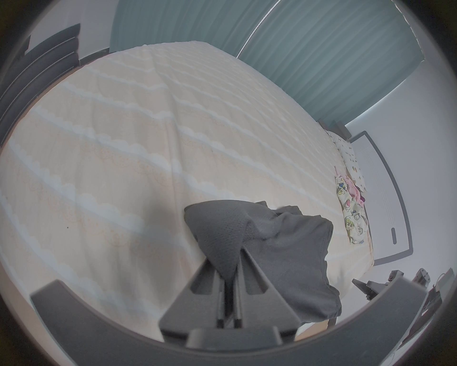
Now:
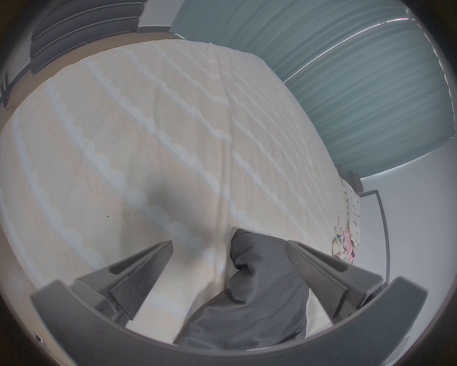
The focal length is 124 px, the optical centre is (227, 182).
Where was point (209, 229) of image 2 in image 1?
[168, 212]
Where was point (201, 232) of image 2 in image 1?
[160, 218]
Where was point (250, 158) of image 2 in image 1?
[203, 127]
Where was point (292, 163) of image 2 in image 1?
[261, 122]
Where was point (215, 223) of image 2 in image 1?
[174, 204]
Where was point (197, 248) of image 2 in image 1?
[159, 236]
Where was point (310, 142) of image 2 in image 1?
[279, 102]
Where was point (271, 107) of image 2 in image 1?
[222, 79]
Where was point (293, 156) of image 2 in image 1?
[260, 117]
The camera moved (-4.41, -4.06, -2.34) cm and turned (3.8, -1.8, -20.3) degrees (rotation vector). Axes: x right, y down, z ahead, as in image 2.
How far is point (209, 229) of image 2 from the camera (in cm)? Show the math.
Match in image 1: (168, 212)
Lens distortion: small
Without the rotation = (168, 212) rotated by (-3.8, 1.8, 20.3) degrees = (164, 198)
Disparity in x = 164 - 209 = -45 px
Pixels from centre = 164 - 227 = -63 px
Depth = (focal length * move right - pixels from centre * move ahead) / disparity = (124 * (-4.41) - (-63) * (-2.34)) / (-45) = (-546.84 - 147.42) / (-45) = -694.26 / (-45) = 15.4 cm
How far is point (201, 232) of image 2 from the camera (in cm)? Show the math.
Match in image 1: (160, 218)
Lens distortion: too large to triangulate
Depth by eye ≈ 13.8 cm
